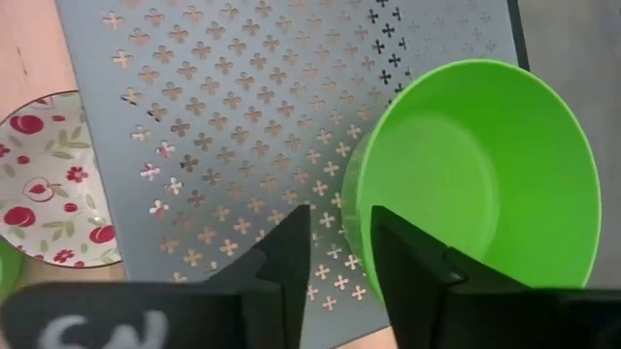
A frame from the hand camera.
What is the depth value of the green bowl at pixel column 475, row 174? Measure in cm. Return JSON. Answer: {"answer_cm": 17.0}
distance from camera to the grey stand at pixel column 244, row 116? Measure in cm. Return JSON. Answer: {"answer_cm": 14.6}
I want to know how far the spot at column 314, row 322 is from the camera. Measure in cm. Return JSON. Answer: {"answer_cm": 15.4}
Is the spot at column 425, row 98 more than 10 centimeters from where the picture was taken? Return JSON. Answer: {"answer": true}
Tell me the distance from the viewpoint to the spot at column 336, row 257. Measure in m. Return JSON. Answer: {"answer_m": 0.158}
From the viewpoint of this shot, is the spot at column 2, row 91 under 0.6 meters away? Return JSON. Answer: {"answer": true}
